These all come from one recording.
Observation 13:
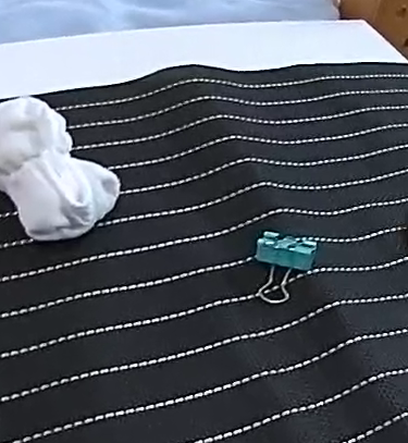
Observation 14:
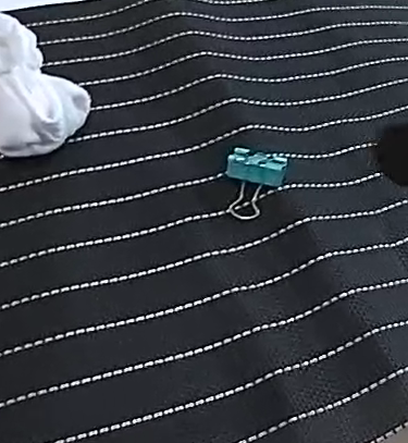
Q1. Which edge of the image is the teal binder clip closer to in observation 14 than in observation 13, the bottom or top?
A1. top

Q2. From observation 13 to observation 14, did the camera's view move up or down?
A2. down

